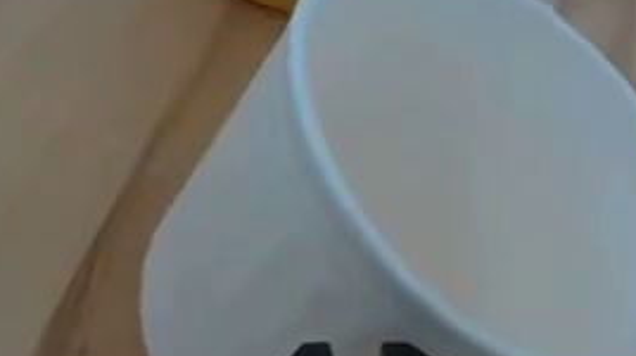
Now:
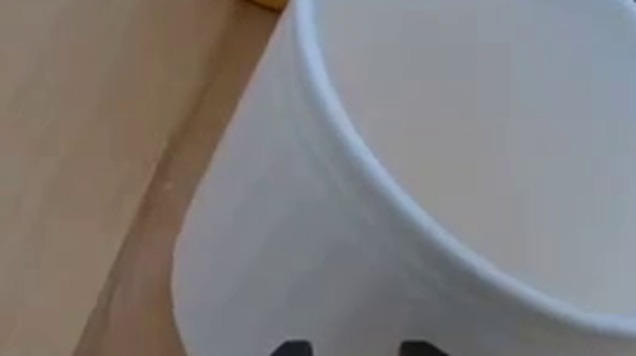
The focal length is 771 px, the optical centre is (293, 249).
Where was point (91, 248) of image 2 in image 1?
[76, 217]
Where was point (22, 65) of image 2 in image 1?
[22, 36]
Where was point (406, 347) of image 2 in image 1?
on the gripper
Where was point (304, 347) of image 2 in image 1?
on the gripper
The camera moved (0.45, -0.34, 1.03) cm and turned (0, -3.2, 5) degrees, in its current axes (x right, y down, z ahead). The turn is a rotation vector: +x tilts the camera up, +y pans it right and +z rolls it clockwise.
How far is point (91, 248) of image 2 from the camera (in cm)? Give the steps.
In image 1: (76, 217)
Lens distortion: small
Corrected for the turn = (76, 217) rotated by (0, 3.2, -5) degrees = (120, 234)
Shift in x = 120 - 91 = 29 px
Pixels from centre = 120 - 293 = -173 px
Depth = (focal length · move right - pixels from centre · move ahead) / shift = (771 · 0.45 - (-173) · 1.03) / 29 = (346.95 - (-178.19)) / 29 = 525.14 / 29 = 18.1 cm
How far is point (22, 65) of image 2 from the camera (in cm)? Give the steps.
In image 1: (22, 36)
Lens distortion: small
Corrected for the turn = (22, 36) rotated by (0, 3.2, -5) degrees = (52, 62)
Shift in x = 52 - 22 = 30 px
Pixels from centre = 52 - 293 = -241 px
Depth = (focal length · move right - pixels from centre · move ahead) / shift = (771 · 0.45 - (-241) · 1.03) / 30 = (346.95 - (-248.23)) / 30 = 595.18 / 30 = 19.8 cm
